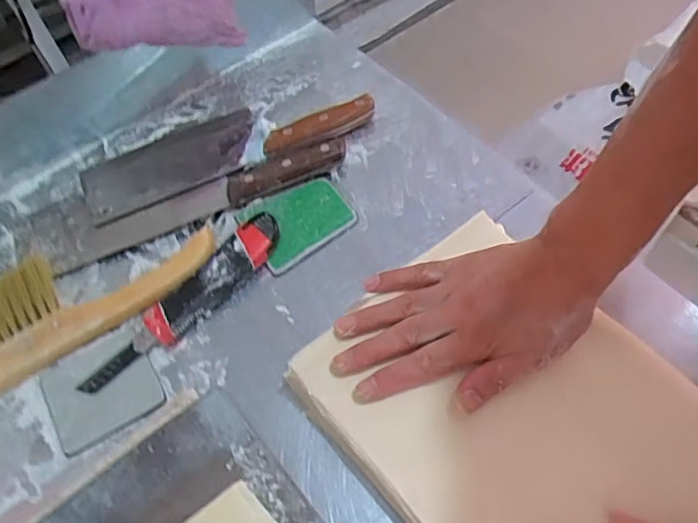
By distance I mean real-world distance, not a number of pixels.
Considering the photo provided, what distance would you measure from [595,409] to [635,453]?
0.04 meters

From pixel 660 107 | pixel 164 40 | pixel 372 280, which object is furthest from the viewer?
pixel 164 40

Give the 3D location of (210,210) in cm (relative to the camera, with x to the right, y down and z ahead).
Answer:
(-13.2, -4.9, 55.5)

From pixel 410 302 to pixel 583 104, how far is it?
1272 millimetres

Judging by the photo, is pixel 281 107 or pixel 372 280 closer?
pixel 372 280

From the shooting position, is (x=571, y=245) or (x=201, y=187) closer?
(x=571, y=245)

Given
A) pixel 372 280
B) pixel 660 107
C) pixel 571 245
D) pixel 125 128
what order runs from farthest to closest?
1. pixel 125 128
2. pixel 372 280
3. pixel 571 245
4. pixel 660 107

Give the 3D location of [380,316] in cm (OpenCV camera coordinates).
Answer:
(2.5, 4.3, 45.3)

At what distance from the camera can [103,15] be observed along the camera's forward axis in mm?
535

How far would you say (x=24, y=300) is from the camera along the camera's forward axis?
49.5 centimetres

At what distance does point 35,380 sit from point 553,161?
1330 millimetres

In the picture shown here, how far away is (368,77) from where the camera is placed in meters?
0.65

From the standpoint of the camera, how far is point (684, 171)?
395 millimetres

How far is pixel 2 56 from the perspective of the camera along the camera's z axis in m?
1.58

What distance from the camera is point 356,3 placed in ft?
6.90

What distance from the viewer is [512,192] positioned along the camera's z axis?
1.868 ft

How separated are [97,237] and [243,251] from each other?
0.483 ft

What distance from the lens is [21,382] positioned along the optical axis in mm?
479

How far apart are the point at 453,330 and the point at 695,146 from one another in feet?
0.67

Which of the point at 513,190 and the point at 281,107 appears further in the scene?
the point at 281,107

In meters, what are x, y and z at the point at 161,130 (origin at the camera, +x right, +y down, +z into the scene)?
(-0.203, -0.142, 0.629)

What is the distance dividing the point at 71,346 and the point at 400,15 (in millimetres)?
2153

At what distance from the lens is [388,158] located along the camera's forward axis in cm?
59.7
